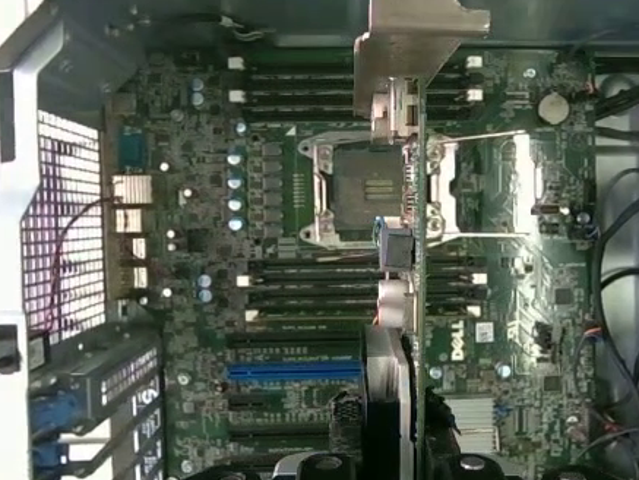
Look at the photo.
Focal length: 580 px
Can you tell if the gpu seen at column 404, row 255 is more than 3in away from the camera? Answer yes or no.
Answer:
yes
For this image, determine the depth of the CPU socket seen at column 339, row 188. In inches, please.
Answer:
14.6in, roughly.
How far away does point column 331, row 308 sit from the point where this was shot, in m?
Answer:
Around 0.373m.
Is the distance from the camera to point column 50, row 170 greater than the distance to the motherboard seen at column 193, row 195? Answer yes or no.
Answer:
no
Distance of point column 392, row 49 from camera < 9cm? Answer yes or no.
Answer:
no
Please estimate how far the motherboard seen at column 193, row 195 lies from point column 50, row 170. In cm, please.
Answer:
Around 10.2cm.
